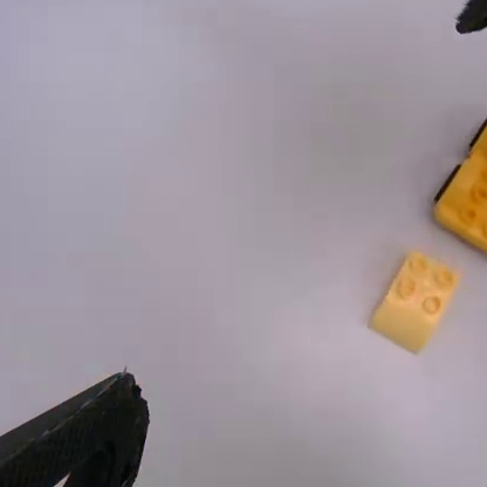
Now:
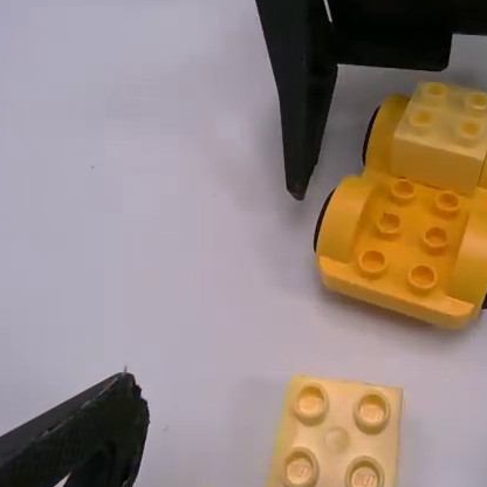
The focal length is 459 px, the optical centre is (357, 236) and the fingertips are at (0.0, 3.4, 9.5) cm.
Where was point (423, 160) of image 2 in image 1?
out of view
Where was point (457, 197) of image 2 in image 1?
out of view
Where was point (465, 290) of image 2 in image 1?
out of view
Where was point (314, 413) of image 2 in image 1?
[420, 269]
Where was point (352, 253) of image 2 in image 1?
[461, 208]
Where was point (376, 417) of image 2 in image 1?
[446, 282]
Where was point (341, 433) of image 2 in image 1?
[428, 282]
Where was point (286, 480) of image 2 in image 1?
[399, 291]
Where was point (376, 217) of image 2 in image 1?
[476, 189]
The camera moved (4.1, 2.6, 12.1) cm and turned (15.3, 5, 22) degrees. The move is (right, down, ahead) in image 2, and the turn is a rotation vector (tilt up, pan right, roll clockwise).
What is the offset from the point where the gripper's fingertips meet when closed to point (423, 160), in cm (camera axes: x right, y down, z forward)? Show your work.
In image 1: out of view, so can't triangulate
Estimated depth ≈ 15.9 cm
Right of the camera = (x − centre x) × depth / focal length = (423 − 357) × 15.9 / 459 = 2.3 cm
Down from the camera = (y − centre y) × depth / focal length = (160 − 236) × 15.9 / 459 = -2.6 cm
From the fingertips = (right, down, depth) − fingertips = (2.3, -2.6, 15.9) − (0.0, 3.4, 9.5) = (2.3, -6.0, 6.4) cm
Between the fingers? no
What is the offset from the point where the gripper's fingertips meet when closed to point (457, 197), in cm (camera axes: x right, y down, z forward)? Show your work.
In image 1: out of view, so can't triangulate
Estimated depth ≈ 15.7 cm
Right of the camera = (x − centre x) × depth / focal length = (457 − 357) × 15.7 / 459 = 3.4 cm
Down from the camera = (y − centre y) × depth / focal length = (197 − 236) × 15.7 / 459 = -1.3 cm
From the fingertips = (right, down, depth) − fingertips = (3.4, -1.3, 15.7) − (0.0, 3.4, 9.5) = (3.4, -4.7, 6.2) cm
Between the fingers? no
